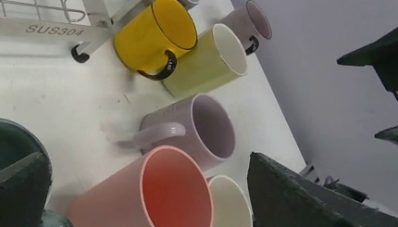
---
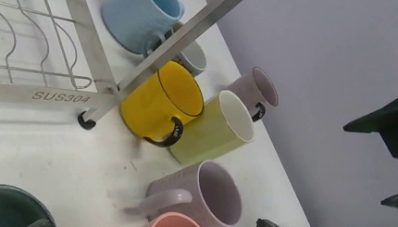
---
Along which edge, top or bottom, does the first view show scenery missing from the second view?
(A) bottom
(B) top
A
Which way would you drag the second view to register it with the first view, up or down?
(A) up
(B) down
A
